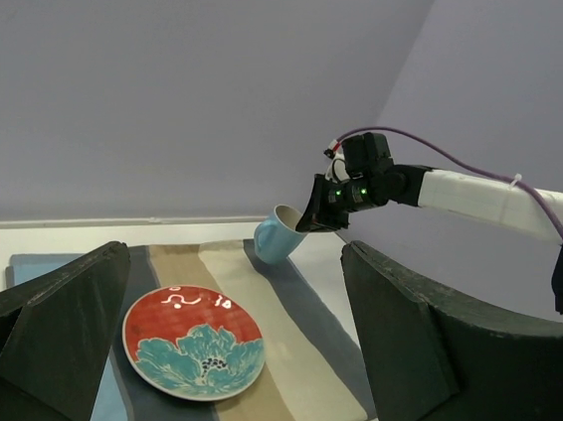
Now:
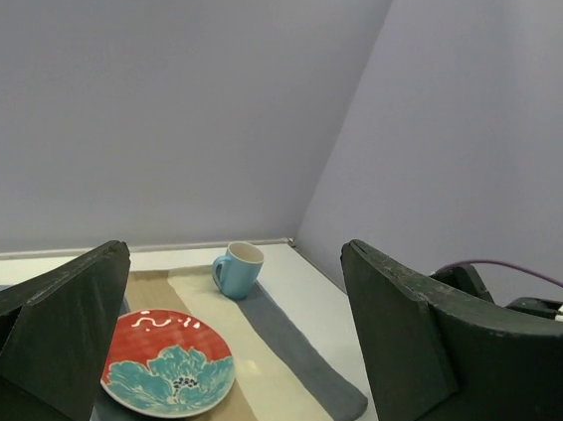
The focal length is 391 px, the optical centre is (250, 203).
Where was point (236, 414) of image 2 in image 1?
[264, 399]
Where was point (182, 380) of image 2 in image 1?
[211, 361]
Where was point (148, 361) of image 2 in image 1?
[177, 339]
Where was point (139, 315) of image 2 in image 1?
[169, 291]
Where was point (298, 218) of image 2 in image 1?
hidden
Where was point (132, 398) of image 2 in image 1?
[160, 377]
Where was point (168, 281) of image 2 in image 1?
[199, 256]
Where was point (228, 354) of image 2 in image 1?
[258, 337]
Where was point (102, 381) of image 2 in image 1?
[131, 359]
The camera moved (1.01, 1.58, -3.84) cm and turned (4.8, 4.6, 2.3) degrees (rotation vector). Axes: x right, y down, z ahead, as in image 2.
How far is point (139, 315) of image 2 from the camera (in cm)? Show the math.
Same point in image 1: (169, 291)
Lens distortion: small
Without the rotation = (169, 291) rotated by (-4.8, -4.6, -2.3) degrees = (138, 332)
Parallax in y = 332 - 315 = 17 px
Pixels from centre = 332 - 203 = 129 px
Depth = (focal length · move down - pixels from centre · move ahead) / parallax = (391 · 1.58 - 129 · (-3.84)) / 17 = (617.78 - (-495.36)) / 17 = 1113.14 / 17 = 65.5 cm
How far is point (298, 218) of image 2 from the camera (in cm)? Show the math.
Same point in image 1: hidden, so can't triangulate
Depth by eye ≈ 119.6 cm
